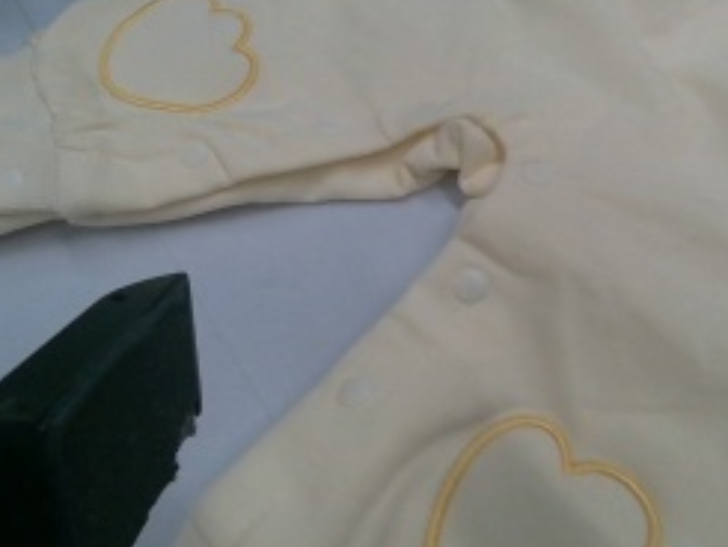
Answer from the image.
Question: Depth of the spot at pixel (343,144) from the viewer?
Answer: 21.0 cm

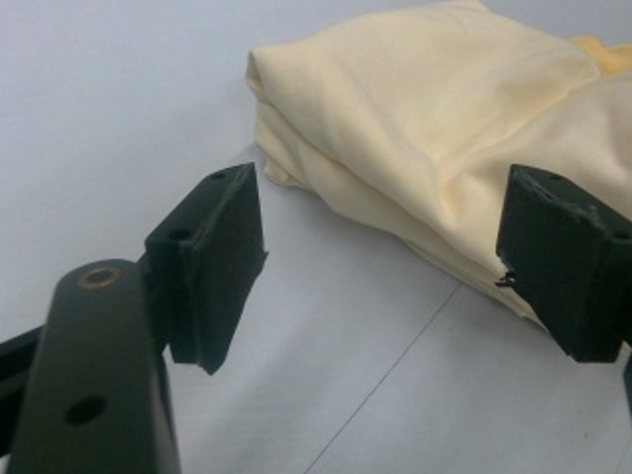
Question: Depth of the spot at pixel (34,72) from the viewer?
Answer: 21.8 cm

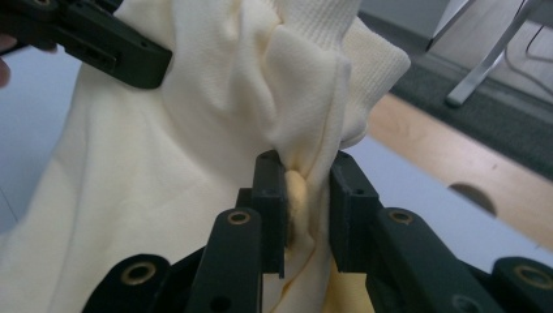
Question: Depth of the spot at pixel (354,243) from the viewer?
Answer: 7.9 cm

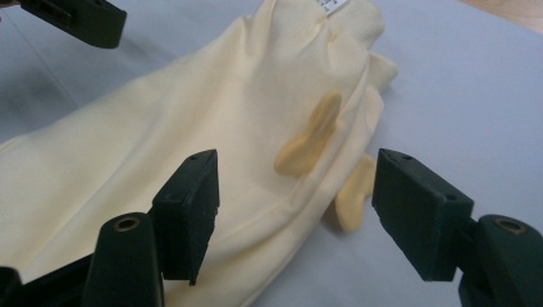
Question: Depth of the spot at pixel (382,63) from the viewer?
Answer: 19.0 cm

